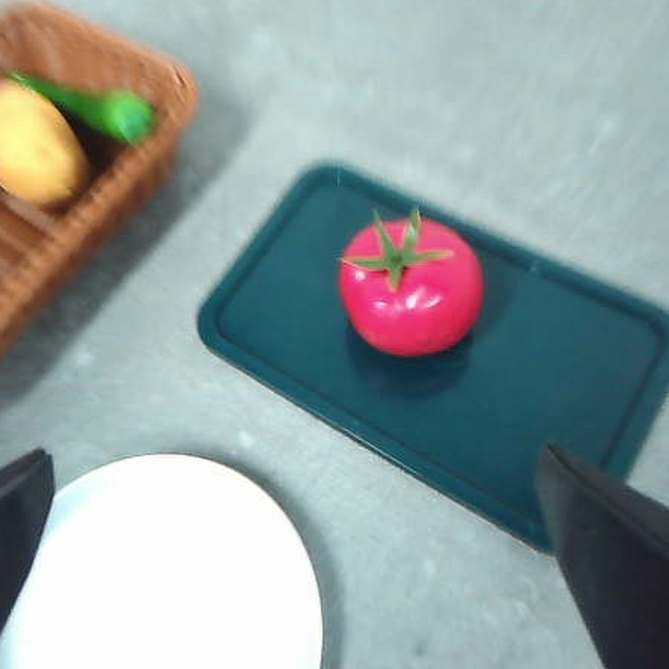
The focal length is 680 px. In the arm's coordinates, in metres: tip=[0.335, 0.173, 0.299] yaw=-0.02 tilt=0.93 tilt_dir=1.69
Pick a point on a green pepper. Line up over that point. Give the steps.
Green pepper: pixel (112, 112)
Spot straight below the gripper: (383, 633)
Offset right in the picture ≈ -0.149 m
Offset up in the picture ≈ 0.293 m
Picture right, in the arm's axes = (cos(yaw), sin(yaw)) = (cos(-0.02), sin(-0.02)) = (1.000, -0.020)
Picture up, in the arm's axes = (-sin(yaw), cos(yaw)) = (0.020, 1.000)
Move = offset right × picture right + offset up × picture up = -0.149 × (1.000, -0.020) + 0.293 × (0.020, 1.000) = (-0.143, 0.296) m
Target = tip + move = (0.335, 0.173) + (-0.143, 0.296) = (0.192, 0.469) m
Distance to move = √((-0.143)² + 0.296²) = 0.329 m
Lined up to begin with (within 0.02 m)? 0.329 ≥ 0.02, so no
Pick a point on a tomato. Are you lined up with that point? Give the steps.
Tomato: pixel (409, 287)
Spot straight below the gripper: (383, 633)
Offset right in the picture ≈ 0.028 m
Offset up in the picture ≈ 0.159 m
Picture right, in the arm's axes = (cos(yaw), sin(yaw)) = (cos(-0.02), sin(-0.02)) = (1.000, -0.020)
Picture up, in the arm's axes = (-sin(yaw), cos(yaw)) = (0.020, 1.000)
Move = offset right × picture right + offset up × picture up = 0.028 × (1.000, -0.020) + 0.159 × (0.020, 1.000) = (0.031, 0.158) m
Target = tip + move = (0.335, 0.173) + (0.031, 0.158) = (0.366, 0.331) m
Distance to move = √(0.031² + 0.158²) = 0.161 m
Lined up (within 0.02 m)? 0.161 ≥ 0.02, so no
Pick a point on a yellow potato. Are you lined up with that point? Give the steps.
Yellow potato: pixel (27, 140)
Spot straight below the gripper: (383, 633)
Offset right in the picture ≈ -0.208 m
Offset up in the picture ≈ 0.283 m
Picture right, in the arm's axes = (cos(yaw), sin(yaw)) = (cos(-0.02), sin(-0.02)) = (1.000, -0.020)
Picture up, in the arm's axes = (-sin(yaw), cos(yaw)) = (0.020, 1.000)
Move = offset right × picture right + offset up × picture up = -0.208 × (1.000, -0.020) + 0.283 × (0.020, 1.000) = (-0.202, 0.287) m
Target = tip + move = (0.335, 0.173) + (-0.202, 0.287) = (0.133, 0.460) m
Distance to move = √((-0.202)² + 0.287²) = 0.351 m
Lined up (within 0.02 m)? 0.351 ≥ 0.02, so no
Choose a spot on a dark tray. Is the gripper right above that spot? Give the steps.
Dark tray: pixel (525, 400)
Spot straight below the gripper: (383, 633)
Offset right in the picture ≈ 0.090 m
Offset up in the picture ≈ 0.121 m
Picture right, in the arm's axes = (cos(yaw), sin(yaw)) = (cos(-0.02), sin(-0.02)) = (1.000, -0.020)
Picture up, in the arm's axes = (-sin(yaw), cos(yaw)) = (0.020, 1.000)
Move = offset right × picture right + offset up × picture up = 0.090 × (1.000, -0.020) + 0.121 × (0.020, 1.000) = (0.092, 0.119) m
Target = tip + move = (0.335, 0.173) + (0.092, 0.119) = (0.427, 0.292) m
Distance to move = √(0.092² + 0.119²) = 0.150 m
Lined up (within 0.02 m)? 0.150 ≥ 0.02, so no
